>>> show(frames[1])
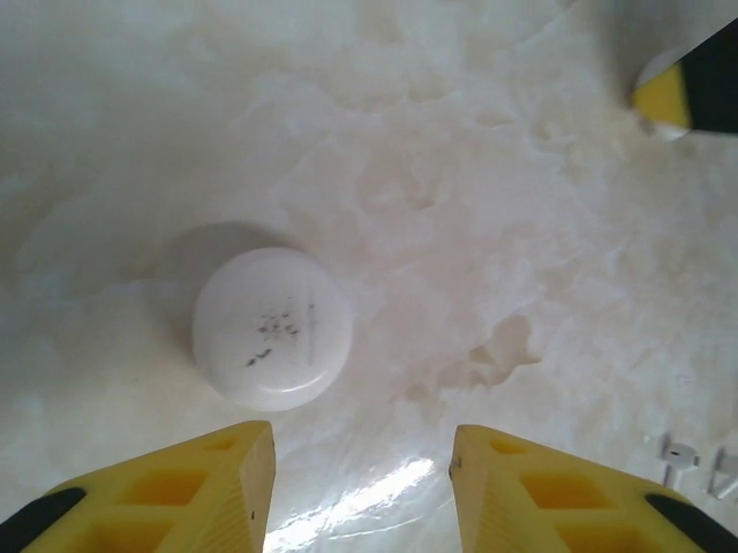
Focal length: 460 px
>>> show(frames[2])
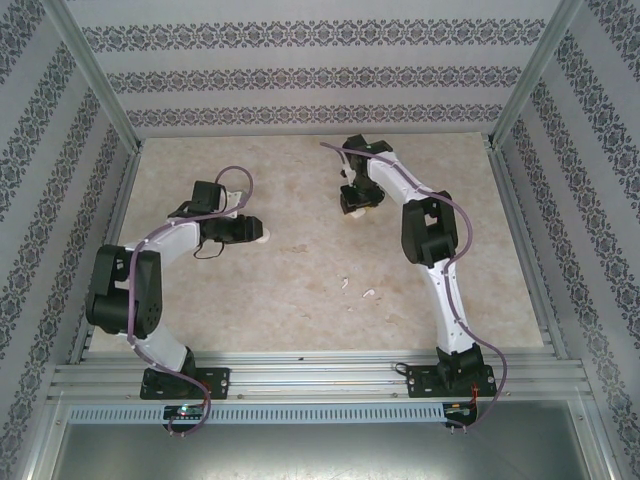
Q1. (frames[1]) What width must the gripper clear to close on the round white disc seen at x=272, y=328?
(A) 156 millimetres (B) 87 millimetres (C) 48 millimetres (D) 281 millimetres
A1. (C) 48 millimetres

